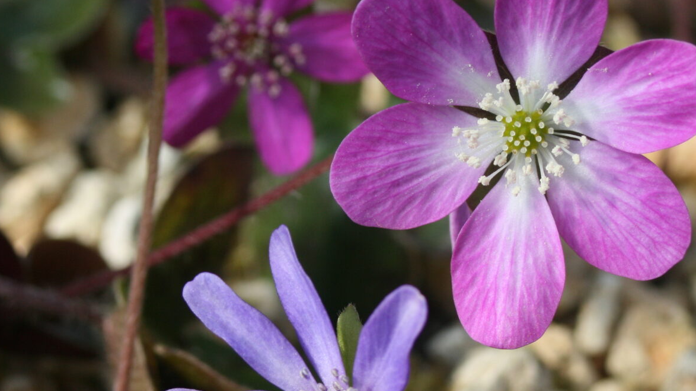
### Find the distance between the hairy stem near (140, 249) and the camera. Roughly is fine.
0.11 m

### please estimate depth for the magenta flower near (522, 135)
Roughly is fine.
0.11 m

